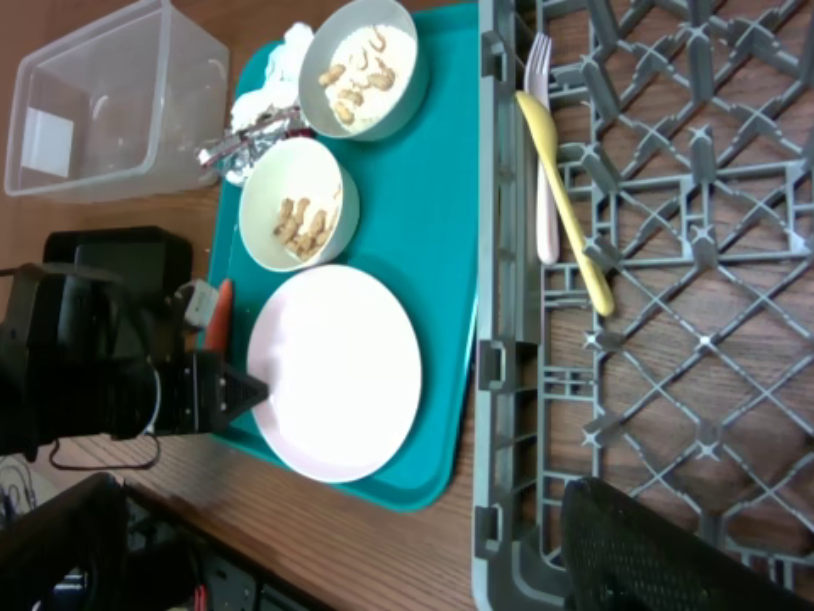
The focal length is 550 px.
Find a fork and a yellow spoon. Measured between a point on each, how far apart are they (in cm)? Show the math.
Fork: at (538, 65), depth ~ 38.0 cm
Yellow spoon: at (541, 126), depth ~ 35.3 cm
Offset in the image plane ~ 5.2 cm
Depth offset = 38.0 - 35.3 = 2.7 cm
Total distance = sqrt(offset in the image plane**2 + depth offset**2) = sqrt(5.2**2 + 2.7**2) = 5.9 cm
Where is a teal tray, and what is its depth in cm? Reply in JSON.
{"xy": [412, 170], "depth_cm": 47.3}
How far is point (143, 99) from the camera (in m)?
0.713
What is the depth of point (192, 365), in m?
0.437
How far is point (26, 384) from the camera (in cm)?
35.1
